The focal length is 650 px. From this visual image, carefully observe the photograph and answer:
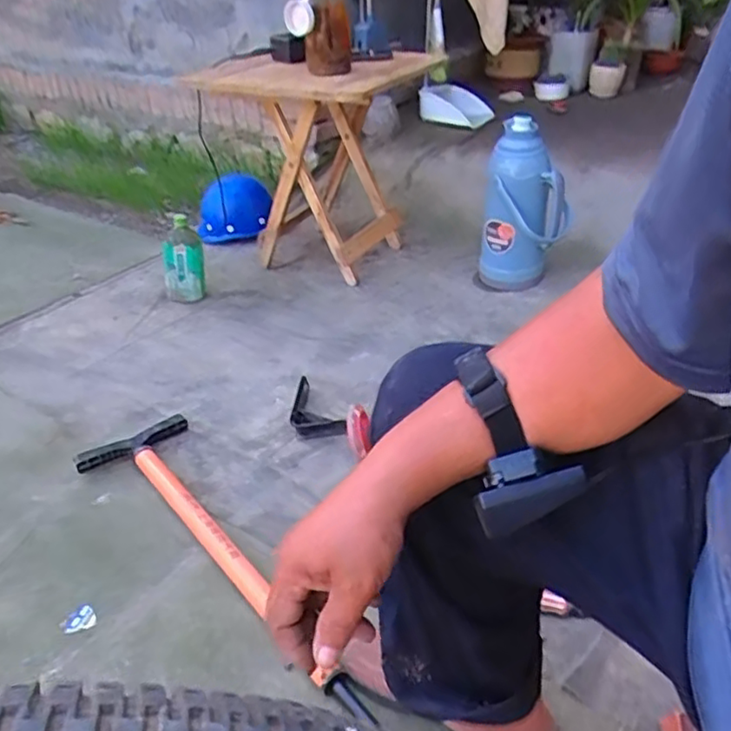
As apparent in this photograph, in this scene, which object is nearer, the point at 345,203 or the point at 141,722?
the point at 141,722

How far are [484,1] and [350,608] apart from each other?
229.1cm

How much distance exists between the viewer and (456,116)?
227.3cm

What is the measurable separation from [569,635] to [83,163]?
2.13m

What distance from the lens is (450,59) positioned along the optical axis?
2174 mm

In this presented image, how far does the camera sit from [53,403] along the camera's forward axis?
130.0 cm

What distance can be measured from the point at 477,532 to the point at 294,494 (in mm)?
603

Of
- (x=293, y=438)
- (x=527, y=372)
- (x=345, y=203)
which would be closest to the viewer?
(x=527, y=372)

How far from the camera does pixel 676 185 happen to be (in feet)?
1.03

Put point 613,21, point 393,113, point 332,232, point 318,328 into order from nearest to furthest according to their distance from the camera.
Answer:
point 318,328 → point 332,232 → point 393,113 → point 613,21

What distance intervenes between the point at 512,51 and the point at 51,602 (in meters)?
2.35

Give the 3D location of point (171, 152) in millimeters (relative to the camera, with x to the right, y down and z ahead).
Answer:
(-700, -769, 2333)

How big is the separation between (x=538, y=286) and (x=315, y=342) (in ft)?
1.87

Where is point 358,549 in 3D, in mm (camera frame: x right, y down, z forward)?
(-5, 118, 413)

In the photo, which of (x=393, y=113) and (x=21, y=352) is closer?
(x=21, y=352)

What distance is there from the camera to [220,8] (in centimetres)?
153.8

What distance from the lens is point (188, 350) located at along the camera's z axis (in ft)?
4.57

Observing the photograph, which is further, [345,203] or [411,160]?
[411,160]

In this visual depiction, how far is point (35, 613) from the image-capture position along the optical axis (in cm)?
88.8

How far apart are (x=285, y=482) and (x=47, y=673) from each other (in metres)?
0.42

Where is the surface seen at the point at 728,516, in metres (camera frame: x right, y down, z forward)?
(0.173, 0.072, 0.308)

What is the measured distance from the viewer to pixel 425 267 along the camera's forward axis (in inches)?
64.86

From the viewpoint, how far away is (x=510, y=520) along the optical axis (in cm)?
40.2
